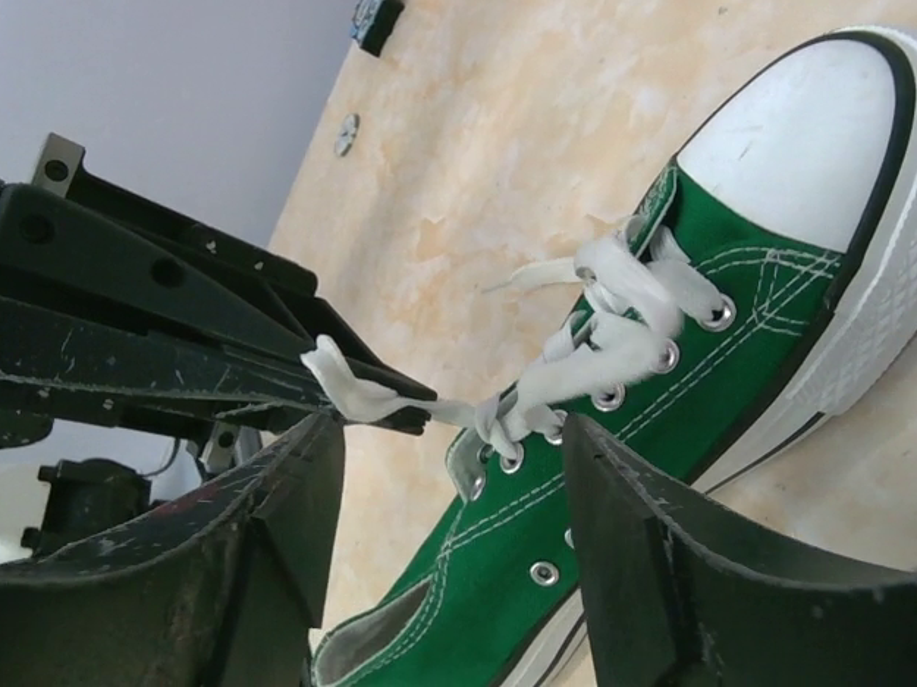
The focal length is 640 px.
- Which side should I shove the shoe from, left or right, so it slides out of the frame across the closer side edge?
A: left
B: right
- A
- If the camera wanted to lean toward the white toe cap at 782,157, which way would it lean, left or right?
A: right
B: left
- A
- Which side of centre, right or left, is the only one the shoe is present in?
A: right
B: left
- A
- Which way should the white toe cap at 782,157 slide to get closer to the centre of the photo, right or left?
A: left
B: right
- A
